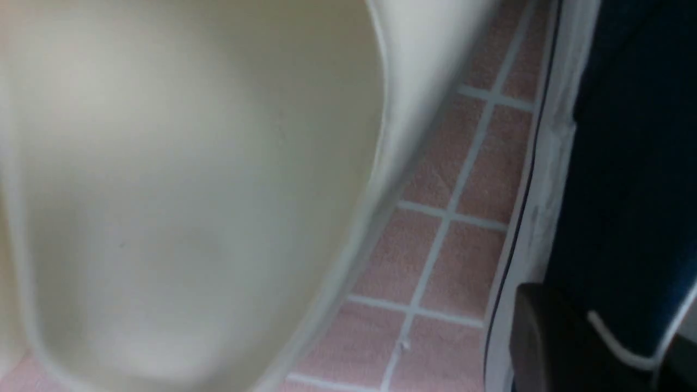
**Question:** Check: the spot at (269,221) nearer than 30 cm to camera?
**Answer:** yep

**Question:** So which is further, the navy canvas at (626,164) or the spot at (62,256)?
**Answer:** spot at (62,256)

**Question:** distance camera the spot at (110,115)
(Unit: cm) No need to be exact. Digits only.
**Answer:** 13

